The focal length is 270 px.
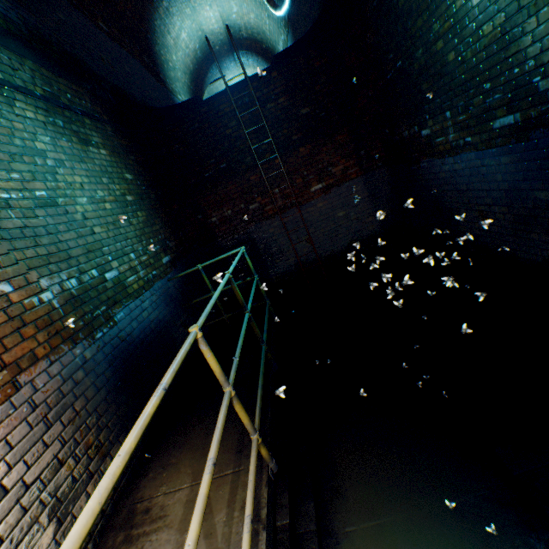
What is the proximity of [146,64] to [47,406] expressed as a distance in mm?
9634

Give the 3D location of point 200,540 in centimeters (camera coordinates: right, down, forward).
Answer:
(-49, 175, 180)

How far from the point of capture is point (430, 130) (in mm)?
3957

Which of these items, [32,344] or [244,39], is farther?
[244,39]

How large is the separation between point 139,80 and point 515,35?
7923 mm

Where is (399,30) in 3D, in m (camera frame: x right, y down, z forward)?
(1.70, -3.33, 3.75)

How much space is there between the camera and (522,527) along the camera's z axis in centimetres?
196

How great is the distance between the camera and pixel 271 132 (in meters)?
5.77

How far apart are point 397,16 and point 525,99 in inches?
91.2

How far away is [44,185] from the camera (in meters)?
2.89

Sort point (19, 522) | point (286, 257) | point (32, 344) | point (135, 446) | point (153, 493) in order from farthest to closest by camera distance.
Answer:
1. point (286, 257)
2. point (153, 493)
3. point (32, 344)
4. point (19, 522)
5. point (135, 446)

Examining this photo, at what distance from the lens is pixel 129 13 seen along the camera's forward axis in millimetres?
7551

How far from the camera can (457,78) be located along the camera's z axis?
10.2 feet

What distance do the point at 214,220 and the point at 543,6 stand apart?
216 inches

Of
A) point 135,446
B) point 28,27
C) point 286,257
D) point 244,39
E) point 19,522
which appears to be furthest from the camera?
point 244,39

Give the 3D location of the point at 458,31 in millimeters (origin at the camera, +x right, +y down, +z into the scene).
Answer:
(1909, -2523, 2848)

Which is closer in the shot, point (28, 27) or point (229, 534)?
point (229, 534)

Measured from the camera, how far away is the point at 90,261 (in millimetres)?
3102

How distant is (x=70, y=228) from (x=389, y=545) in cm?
419

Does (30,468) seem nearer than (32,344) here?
Yes

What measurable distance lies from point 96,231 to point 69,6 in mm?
4862

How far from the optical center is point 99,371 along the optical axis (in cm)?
266

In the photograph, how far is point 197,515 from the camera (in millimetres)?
1176
